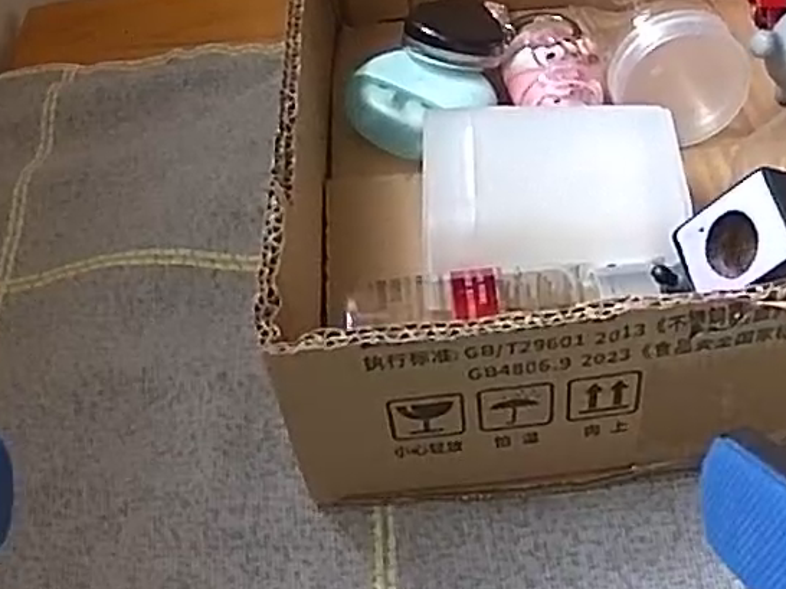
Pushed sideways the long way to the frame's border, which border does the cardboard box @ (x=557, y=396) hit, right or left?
left
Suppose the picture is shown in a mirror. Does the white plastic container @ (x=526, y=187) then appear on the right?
no
